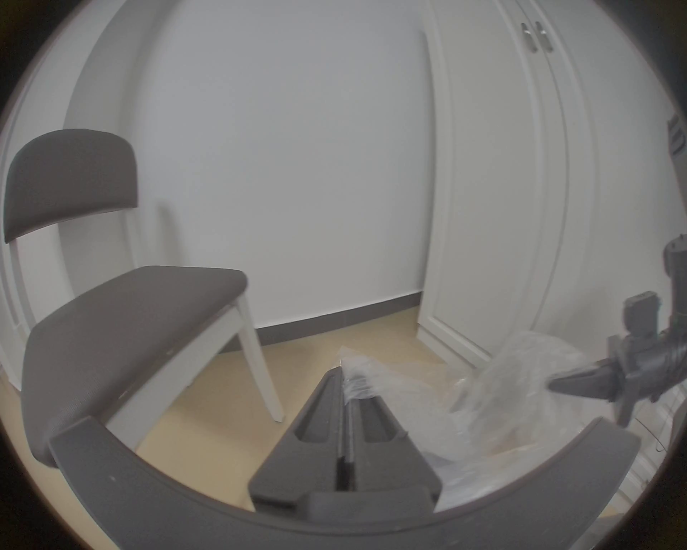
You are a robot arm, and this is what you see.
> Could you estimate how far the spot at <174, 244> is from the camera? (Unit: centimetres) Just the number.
47.4
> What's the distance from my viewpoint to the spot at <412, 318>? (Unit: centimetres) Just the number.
91.7
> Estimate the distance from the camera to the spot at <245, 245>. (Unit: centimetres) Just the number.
57.7
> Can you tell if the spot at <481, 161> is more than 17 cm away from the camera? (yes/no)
yes
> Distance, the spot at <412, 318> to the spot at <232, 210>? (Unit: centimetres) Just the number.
92.3
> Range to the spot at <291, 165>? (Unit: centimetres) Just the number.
54.7
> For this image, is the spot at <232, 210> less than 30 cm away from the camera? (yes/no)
no
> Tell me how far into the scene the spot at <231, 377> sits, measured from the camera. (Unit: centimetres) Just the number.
54.8
